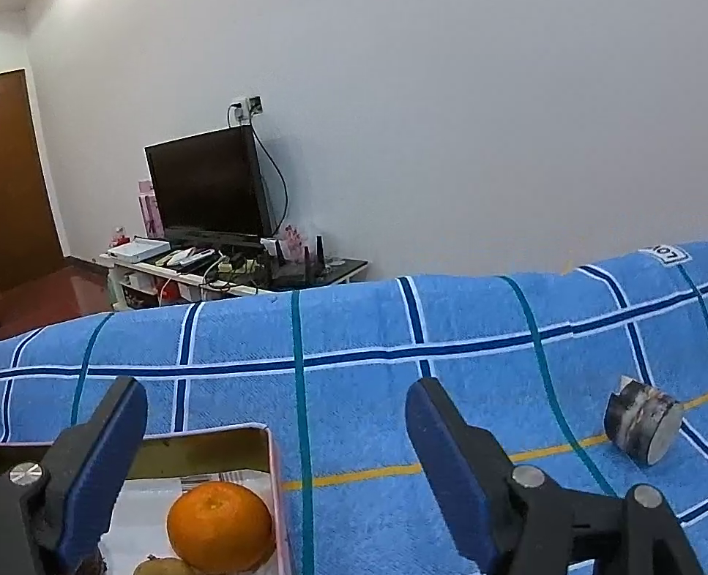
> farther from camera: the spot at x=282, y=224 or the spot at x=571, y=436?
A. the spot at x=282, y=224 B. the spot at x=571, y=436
A.
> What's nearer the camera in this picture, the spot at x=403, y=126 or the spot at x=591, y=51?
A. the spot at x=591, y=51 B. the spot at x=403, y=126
A.
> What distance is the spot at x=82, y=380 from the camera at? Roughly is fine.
1 foot
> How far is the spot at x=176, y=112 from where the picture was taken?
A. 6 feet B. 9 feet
A.
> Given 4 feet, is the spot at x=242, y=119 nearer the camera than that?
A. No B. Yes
A.
